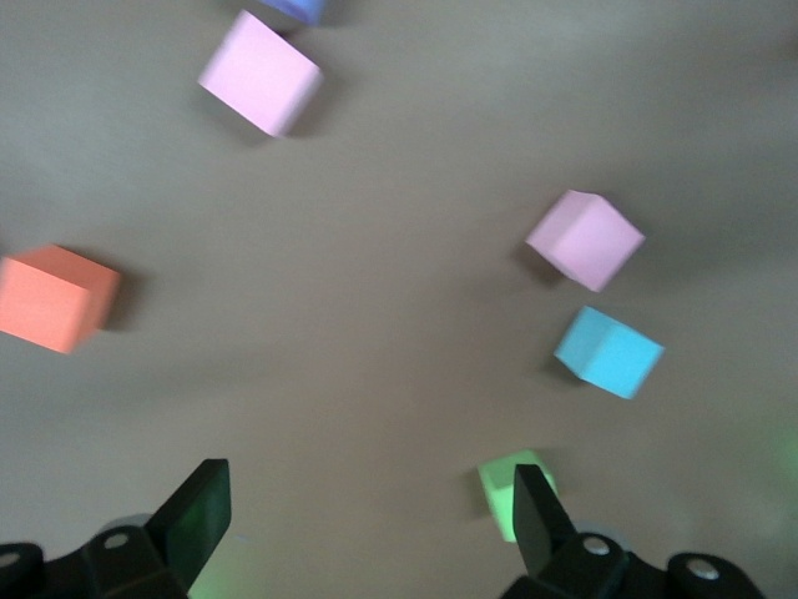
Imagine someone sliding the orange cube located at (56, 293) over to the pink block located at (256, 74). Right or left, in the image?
Right.
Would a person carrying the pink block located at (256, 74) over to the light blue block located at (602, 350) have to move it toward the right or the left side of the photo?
Right.
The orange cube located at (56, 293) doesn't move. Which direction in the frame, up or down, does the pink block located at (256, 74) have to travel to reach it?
Down.
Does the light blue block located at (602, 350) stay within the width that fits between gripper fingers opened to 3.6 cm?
No.
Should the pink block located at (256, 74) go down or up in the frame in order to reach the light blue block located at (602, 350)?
Down.
